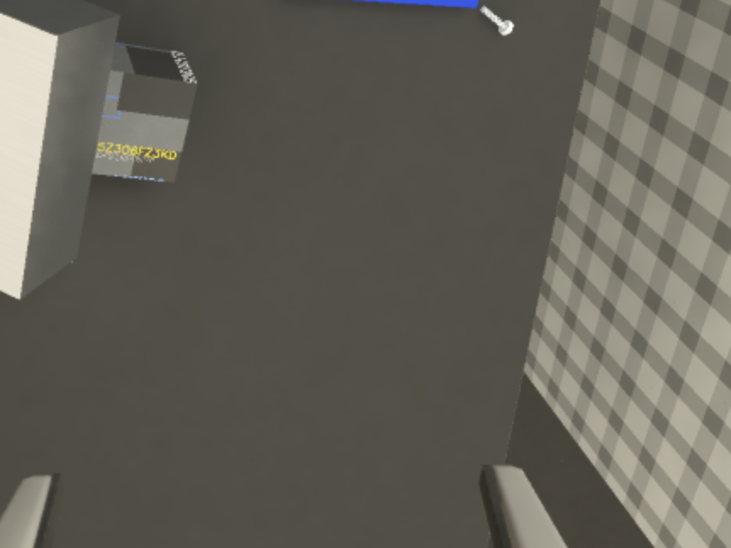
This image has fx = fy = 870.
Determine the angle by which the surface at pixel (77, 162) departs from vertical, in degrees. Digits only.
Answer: 37
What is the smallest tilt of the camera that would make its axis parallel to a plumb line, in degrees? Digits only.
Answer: 42
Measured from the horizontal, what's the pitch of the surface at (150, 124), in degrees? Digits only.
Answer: 0
